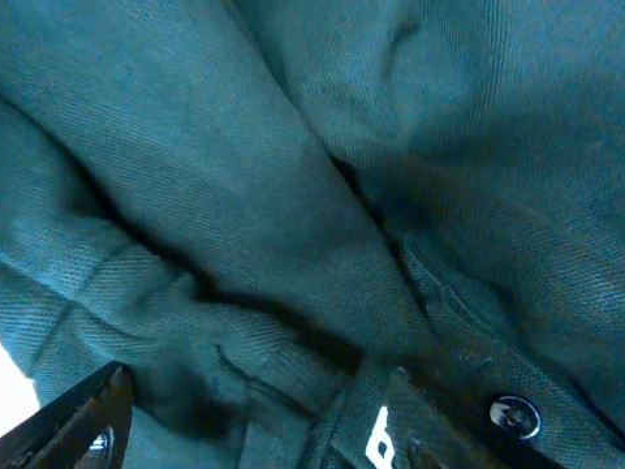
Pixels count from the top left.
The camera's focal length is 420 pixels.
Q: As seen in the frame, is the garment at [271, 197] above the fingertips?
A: yes
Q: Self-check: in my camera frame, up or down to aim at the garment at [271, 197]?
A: up
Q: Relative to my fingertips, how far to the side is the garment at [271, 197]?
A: right by 3mm
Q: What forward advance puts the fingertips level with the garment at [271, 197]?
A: 31mm
